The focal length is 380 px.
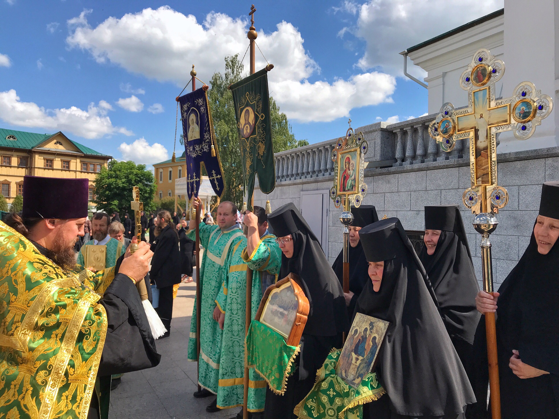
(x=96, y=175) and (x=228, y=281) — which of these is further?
(x=96, y=175)

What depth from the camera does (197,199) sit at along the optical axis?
441 cm

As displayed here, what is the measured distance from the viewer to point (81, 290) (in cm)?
180

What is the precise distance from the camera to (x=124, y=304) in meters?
1.99

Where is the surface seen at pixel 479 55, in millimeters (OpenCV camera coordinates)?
(1368, -1058, 2574)

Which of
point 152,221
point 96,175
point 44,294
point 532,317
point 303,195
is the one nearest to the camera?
point 44,294

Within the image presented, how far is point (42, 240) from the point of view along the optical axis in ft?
6.41

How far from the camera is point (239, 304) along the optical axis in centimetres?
383

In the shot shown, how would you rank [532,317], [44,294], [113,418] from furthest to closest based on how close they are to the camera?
[113,418]
[532,317]
[44,294]

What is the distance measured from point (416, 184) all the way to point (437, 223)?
2.84 meters

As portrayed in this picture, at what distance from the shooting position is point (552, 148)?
166 inches

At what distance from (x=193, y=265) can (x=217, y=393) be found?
4.49 meters

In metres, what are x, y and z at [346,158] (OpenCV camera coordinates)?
(0.63, -0.48, 3.57)

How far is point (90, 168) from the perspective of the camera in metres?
56.1

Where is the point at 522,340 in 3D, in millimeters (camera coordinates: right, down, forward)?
(1411, 759, 2186)

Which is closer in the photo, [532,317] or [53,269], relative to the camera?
[53,269]

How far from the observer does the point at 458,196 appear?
17.4ft

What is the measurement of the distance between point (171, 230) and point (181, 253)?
895mm

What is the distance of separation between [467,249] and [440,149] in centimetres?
280

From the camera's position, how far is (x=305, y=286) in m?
2.81

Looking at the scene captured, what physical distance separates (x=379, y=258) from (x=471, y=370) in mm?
1287

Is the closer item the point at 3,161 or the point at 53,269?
the point at 53,269

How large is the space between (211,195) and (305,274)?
74.9ft
